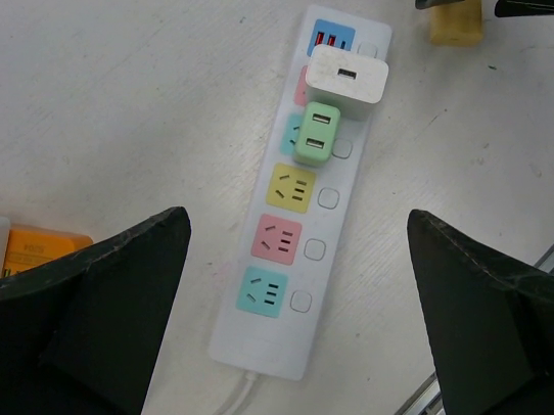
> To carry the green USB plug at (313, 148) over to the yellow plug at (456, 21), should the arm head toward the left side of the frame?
no
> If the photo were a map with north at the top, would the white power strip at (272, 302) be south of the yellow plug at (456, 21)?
yes
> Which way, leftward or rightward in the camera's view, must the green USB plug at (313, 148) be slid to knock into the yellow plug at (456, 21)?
rightward
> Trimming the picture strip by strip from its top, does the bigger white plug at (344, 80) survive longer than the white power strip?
no
